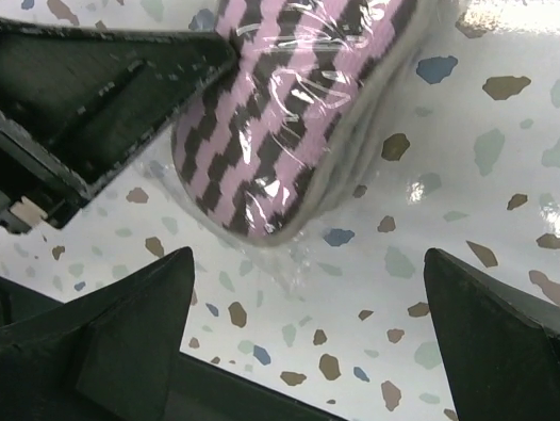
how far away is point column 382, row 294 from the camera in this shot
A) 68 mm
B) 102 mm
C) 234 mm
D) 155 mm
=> C
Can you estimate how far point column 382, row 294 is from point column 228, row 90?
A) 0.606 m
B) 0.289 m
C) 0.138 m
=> C
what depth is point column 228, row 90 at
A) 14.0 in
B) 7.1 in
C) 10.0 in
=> B
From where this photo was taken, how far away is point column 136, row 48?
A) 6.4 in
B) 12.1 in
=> A
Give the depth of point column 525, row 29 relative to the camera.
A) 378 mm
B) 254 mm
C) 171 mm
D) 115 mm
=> C
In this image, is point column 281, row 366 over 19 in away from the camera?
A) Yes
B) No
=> B
